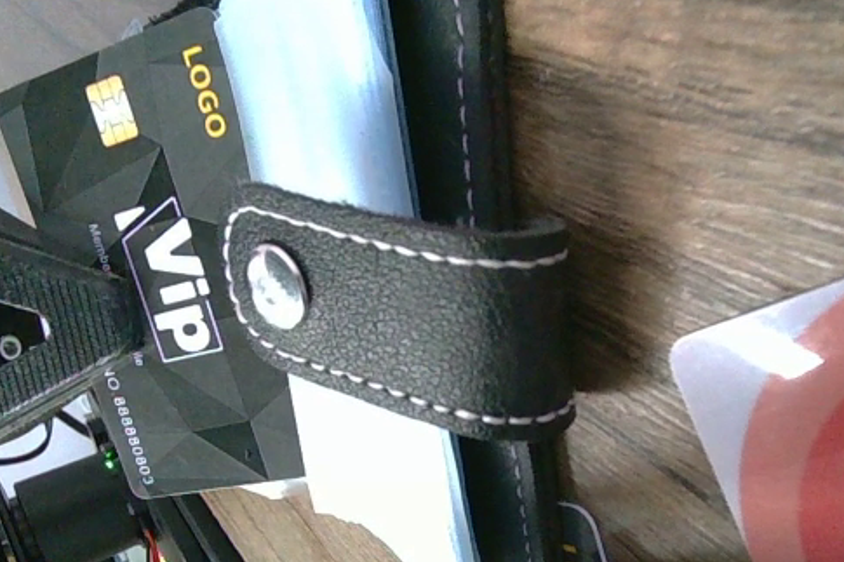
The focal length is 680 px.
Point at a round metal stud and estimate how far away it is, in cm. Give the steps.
Location: (279, 286)
Endpoints: (267, 243), (288, 329)
Size in the image = √((288 − 267)² + (329 − 243)²) = 89 px
Actual size ≈ 1.0 cm
Depth = focal length × actual size ÷ size in the image = 680 × 1.0 ÷ 89 = 7.6 cm
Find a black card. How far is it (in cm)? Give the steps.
Location: (124, 141)
Endpoints: (101, 51), (208, 487)
Size in the image = √((208 − 101)² + (487 − 51)²) = 449 px
Actual size ≈ 8.6 cm
Depth = focal length × actual size ÷ size in the image = 680 × 8.6 ÷ 449 = 13.0 cm
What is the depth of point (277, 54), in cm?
9.1
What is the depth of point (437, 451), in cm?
8.9
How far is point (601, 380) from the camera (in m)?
0.078
